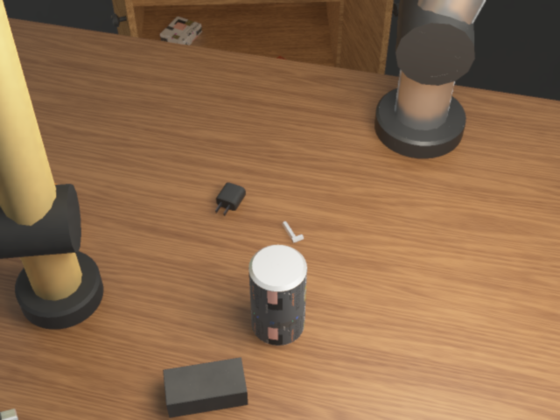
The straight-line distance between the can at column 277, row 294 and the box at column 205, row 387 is 13 centimeters.
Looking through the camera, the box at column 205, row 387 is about 91 centimeters away.
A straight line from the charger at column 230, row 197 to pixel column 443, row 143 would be 32 centimeters long.
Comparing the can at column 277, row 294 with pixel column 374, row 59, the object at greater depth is pixel column 374, row 59.
